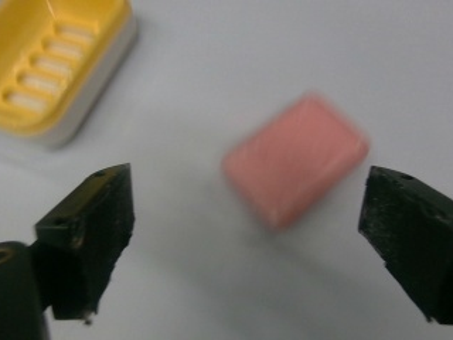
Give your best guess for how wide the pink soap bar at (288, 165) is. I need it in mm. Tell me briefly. Measured across, the pink soap bar at (288, 165) comes to 50 mm.
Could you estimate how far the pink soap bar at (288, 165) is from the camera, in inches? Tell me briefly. Along the camera's viewing axis, the pink soap bar at (288, 165) is 6.7 in out.
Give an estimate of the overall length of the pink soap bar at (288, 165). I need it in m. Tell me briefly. The real-world length of the pink soap bar at (288, 165) comes to approximately 0.074 m.
